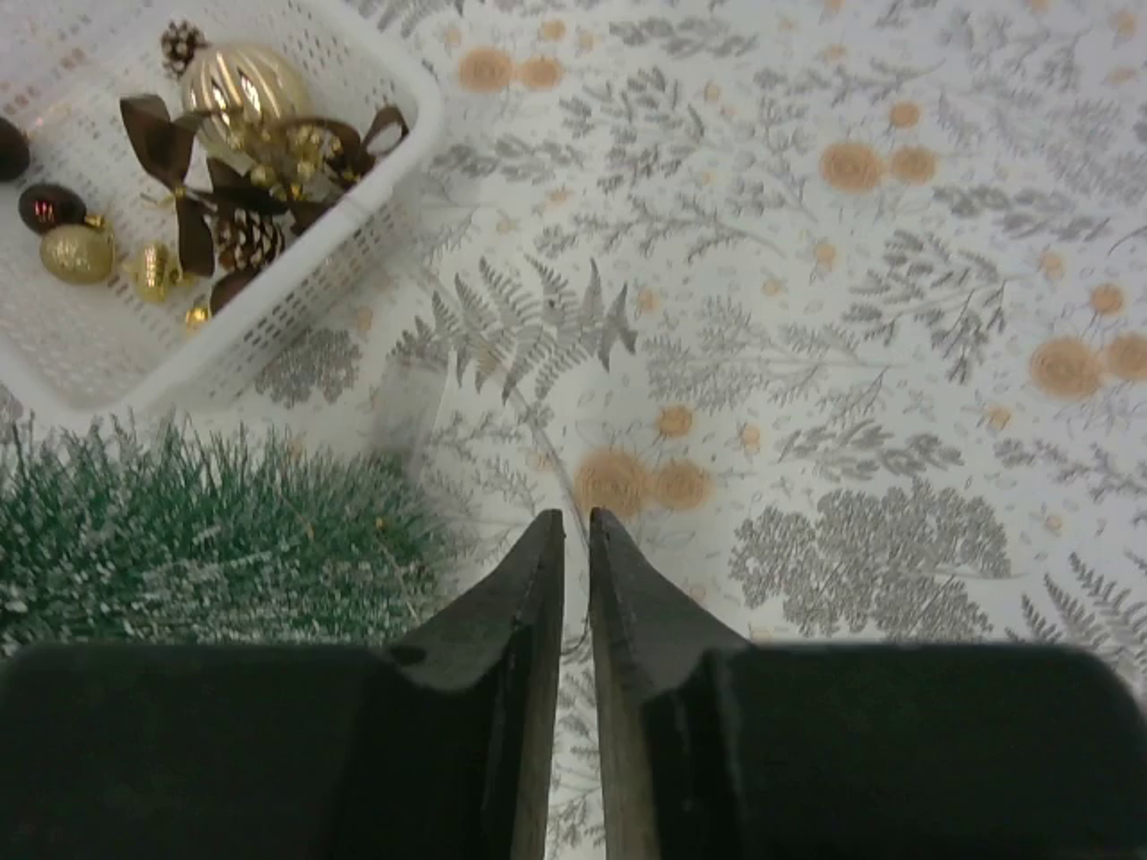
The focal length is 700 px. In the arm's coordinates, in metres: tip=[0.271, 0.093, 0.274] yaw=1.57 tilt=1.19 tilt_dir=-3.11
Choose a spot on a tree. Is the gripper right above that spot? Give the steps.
Tree: at (198, 538)
Spot straight below the gripper: (622, 614)
Gap right in the image ~ -0.127 m
Gap up in the image ~ 0.012 m
Image right, in the arm's axes = (cos(yaw), sin(yaw)) = (cos(1.57), sin(1.57)) = (0.001, 1.000)
Image up, in the arm's axes = (-sin(yaw), cos(yaw)) = (-1.000, 0.001)
Move = gap right * image right + gap up * image up = -0.127 * (0.001, 1.000) + 0.012 * (-1.000, 0.001) = (-0.012, -0.127) m
Target = tip + move = (0.271, 0.093) + (-0.012, -0.127) = (0.259, -0.034) m
Length of the move = sqrt((-0.012)**2 + (-0.127)**2) = 0.128 m
Lined up (within 0.02 m)? 0.128 >= 0.02, so no
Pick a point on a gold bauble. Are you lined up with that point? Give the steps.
Gold bauble: at (242, 90)
Spot straight below the gripper: (622, 614)
Gap right in the image ~ -0.214 m
Gap up in the image ~ 0.300 m
Image right, in the arm's axes = (cos(yaw), sin(yaw)) = (cos(1.57), sin(1.57)) = (0.001, 1.000)
Image up, in the arm's axes = (-sin(yaw), cos(yaw)) = (-1.000, 0.001)
Move = gap right * image right + gap up * image up = -0.214 * (0.001, 1.000) + 0.300 * (-1.000, 0.001) = (-0.300, -0.214) m
Target = tip + move = (0.271, 0.093) + (-0.300, -0.214) = (-0.029, -0.121) m
Length of the move = sqrt((-0.300)**2 + (-0.214)**2) = 0.369 m
Lined up (within 0.02 m)? 0.369 >= 0.02, so no
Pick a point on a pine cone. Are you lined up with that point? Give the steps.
Pine cone: at (253, 232)
Spot straight below the gripper: (622, 614)
Gap right in the image ~ -0.215 m
Gap up in the image ~ 0.224 m
Image right, in the arm's axes = (cos(yaw), sin(yaw)) = (cos(1.57), sin(1.57)) = (0.001, 1.000)
Image up, in the arm's axes = (-sin(yaw), cos(yaw)) = (-1.000, 0.001)
Move = gap right * image right + gap up * image up = -0.215 * (0.001, 1.000) + 0.224 * (-1.000, 0.001) = (-0.224, -0.215) m
Target = tip + move = (0.271, 0.093) + (-0.224, -0.215) = (0.047, -0.122) m
Length of the move = sqrt((-0.224)**2 + (-0.215)**2) = 0.310 m
Lined up (within 0.02 m)? 0.310 >= 0.02, so no
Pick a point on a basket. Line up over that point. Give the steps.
Basket: at (108, 359)
Spot straight below the gripper: (622, 614)
Gap right in the image ~ -0.334 m
Gap up in the image ~ 0.167 m
Image right, in the arm's axes = (cos(yaw), sin(yaw)) = (cos(1.57), sin(1.57)) = (0.001, 1.000)
Image up, in the arm's axes = (-sin(yaw), cos(yaw)) = (-1.000, 0.001)
Move = gap right * image right + gap up * image up = -0.334 * (0.001, 1.000) + 0.167 * (-1.000, 0.001) = (-0.167, -0.334) m
Target = tip + move = (0.271, 0.093) + (-0.167, -0.334) = (0.104, -0.241) m
Length of the move = sqrt((-0.167)**2 + (-0.334)**2) = 0.373 m
Already lined up (within 0.02 m)? 0.373 >= 0.02, so no
